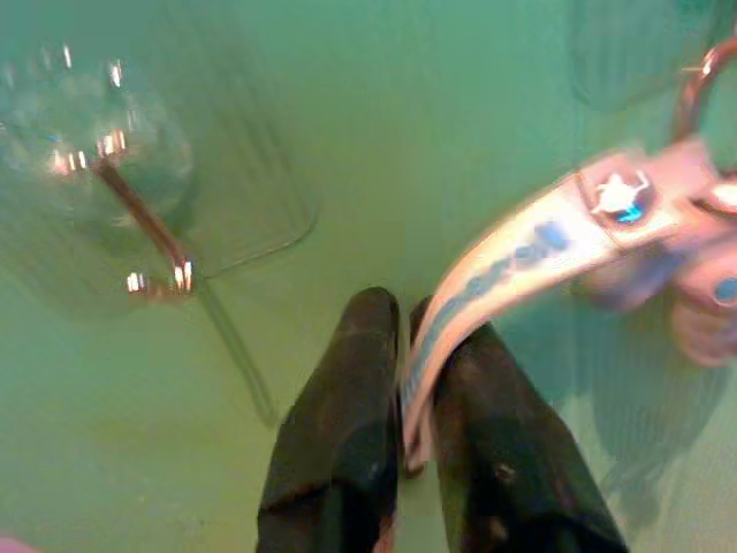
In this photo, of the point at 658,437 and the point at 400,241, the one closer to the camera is the point at 400,241.
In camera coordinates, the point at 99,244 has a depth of 0.09 m.
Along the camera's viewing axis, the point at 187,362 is 0.11 m out.
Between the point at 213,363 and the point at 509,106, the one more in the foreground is the point at 509,106.
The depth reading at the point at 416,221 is 0.09 m.
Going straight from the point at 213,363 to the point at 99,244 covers 0.04 m.
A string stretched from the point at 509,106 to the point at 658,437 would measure 0.11 m.
